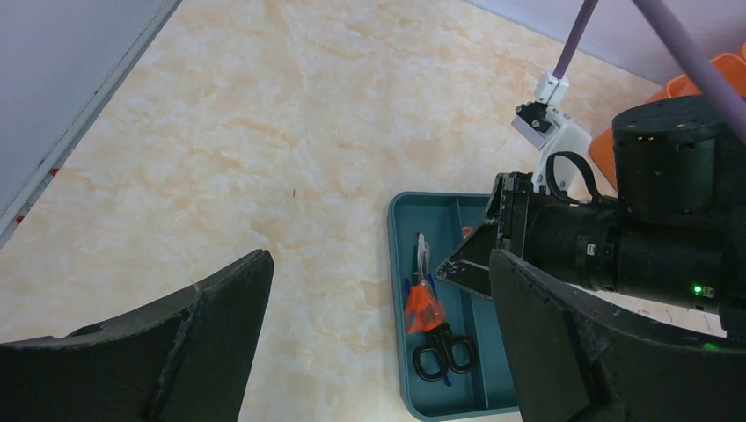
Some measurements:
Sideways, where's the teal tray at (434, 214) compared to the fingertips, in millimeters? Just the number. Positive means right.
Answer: 61
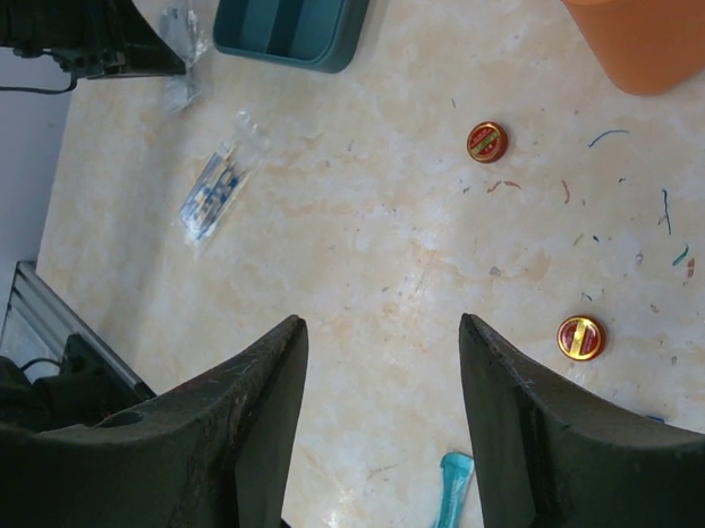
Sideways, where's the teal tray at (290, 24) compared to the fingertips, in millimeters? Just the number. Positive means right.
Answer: -85
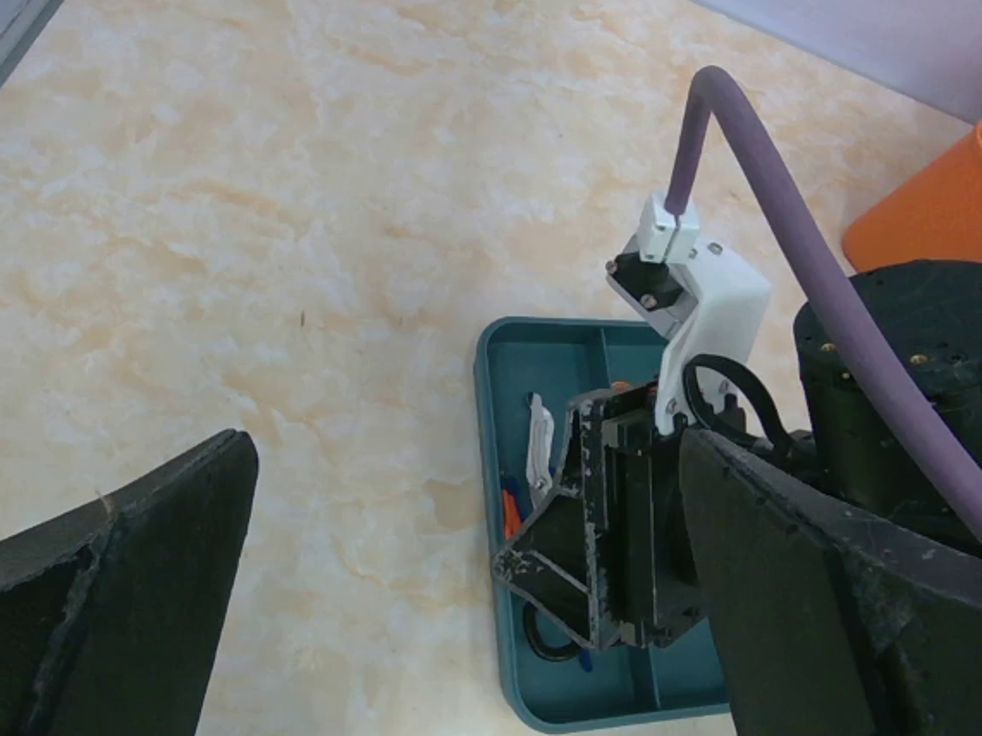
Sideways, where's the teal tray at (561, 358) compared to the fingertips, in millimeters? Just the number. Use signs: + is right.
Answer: 59
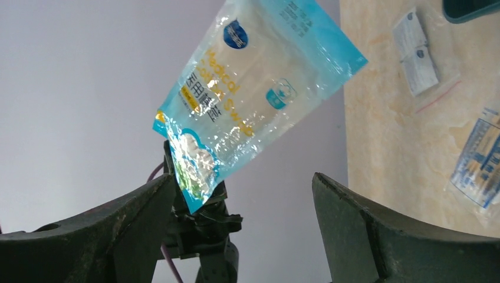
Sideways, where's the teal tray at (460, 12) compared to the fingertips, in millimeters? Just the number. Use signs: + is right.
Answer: 197
